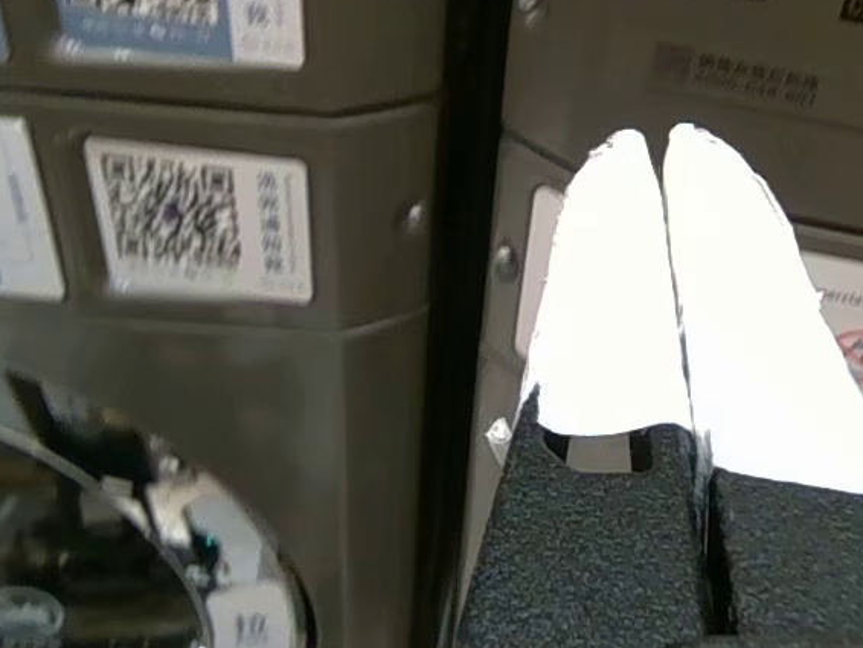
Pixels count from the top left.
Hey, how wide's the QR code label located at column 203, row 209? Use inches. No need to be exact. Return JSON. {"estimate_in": 4}
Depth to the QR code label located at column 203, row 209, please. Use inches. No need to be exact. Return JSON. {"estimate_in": 18}
